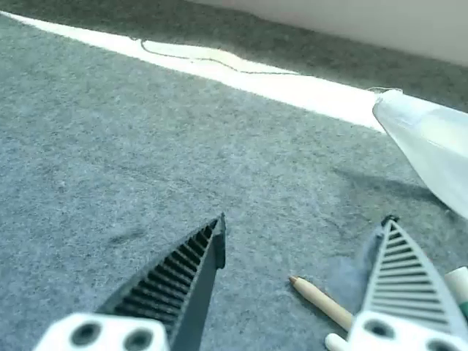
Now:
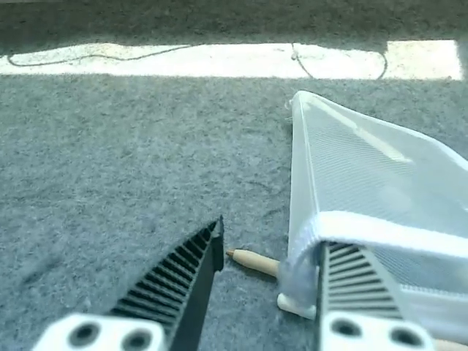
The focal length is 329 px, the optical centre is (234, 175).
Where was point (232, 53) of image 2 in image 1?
[337, 92]
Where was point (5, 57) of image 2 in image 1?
[139, 40]
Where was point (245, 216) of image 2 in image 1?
[313, 250]
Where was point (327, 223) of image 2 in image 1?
moved
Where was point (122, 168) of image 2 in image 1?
[214, 169]
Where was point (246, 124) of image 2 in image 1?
[334, 163]
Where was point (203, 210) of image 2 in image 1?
[276, 231]
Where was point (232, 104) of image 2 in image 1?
[326, 141]
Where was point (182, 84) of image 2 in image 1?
[284, 108]
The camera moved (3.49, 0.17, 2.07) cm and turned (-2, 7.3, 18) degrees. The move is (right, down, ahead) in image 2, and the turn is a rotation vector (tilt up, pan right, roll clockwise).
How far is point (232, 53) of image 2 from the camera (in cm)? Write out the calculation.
Match in image 1: (337, 92)
Lens distortion: small
Without the rotation = (337, 92) rotated by (2, -7.3, -18) degrees = (262, 61)
Shift in x = 262 - 232 = 30 px
Pixels from centre = 262 - 234 = 28 px
Depth = (focal length * move right - pixels from centre * move ahead) / shift = (329 * 3.49 - 28 * 2.07) / 30 = (1148.21 - 57.96) / 30 = 1090.25 / 30 = 36.3 cm
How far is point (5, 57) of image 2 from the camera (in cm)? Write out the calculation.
Match in image 1: (139, 40)
Lens distortion: small
Without the rotation = (139, 40) rotated by (2, -7.3, -18) degrees = (48, 64)
Shift in x = 48 - 5 = 43 px
Pixels from centre = 48 - 234 = -186 px
Depth = (focal length * move right - pixels from centre * move ahead) / shift = (329 * 3.49 - (-186) * 2.07) / 43 = (1148.21 - (-385.02)) / 43 = 1533.23 / 43 = 35.7 cm
